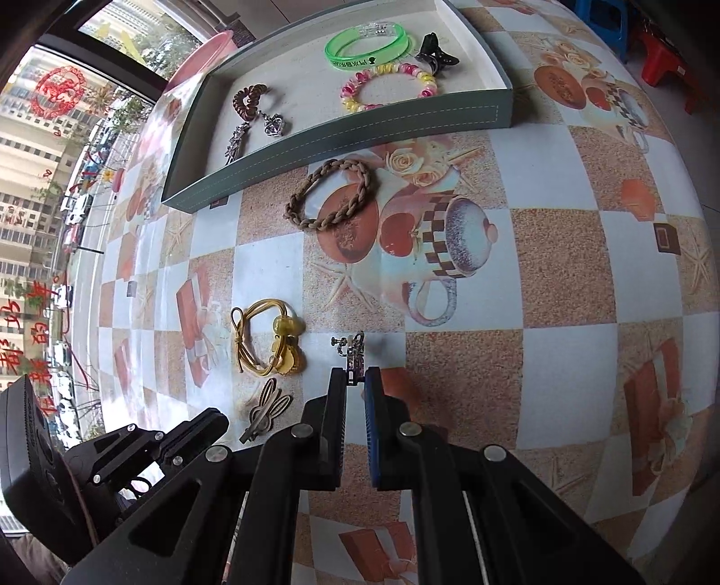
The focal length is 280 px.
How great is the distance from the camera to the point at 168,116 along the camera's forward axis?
301mm

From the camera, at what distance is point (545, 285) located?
12.0 centimetres

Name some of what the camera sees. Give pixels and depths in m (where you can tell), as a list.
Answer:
- braided band (332, 194)
- tray (360, 134): 0.150 m
- silver earring (352, 352): 0.136 m

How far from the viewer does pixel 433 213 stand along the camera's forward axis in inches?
5.76

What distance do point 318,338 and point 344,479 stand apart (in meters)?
0.09

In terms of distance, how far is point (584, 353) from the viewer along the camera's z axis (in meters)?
0.11

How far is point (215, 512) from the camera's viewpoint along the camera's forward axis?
0.05 metres

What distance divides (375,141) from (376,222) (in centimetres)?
5.9

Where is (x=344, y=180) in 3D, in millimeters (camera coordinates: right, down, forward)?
(-5, -84, 170)

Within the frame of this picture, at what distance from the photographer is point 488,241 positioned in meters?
0.13

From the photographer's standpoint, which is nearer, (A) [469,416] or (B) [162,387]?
(A) [469,416]

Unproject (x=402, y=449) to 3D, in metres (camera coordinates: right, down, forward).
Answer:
(0.015, 0.043, 0.075)

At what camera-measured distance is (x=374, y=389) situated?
0.10 meters

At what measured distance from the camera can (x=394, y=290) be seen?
15.1 centimetres

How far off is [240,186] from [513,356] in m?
0.23

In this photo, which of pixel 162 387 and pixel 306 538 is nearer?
pixel 306 538

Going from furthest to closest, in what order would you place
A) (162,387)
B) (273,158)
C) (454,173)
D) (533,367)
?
(162,387)
(273,158)
(454,173)
(533,367)

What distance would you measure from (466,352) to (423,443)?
7.5 centimetres
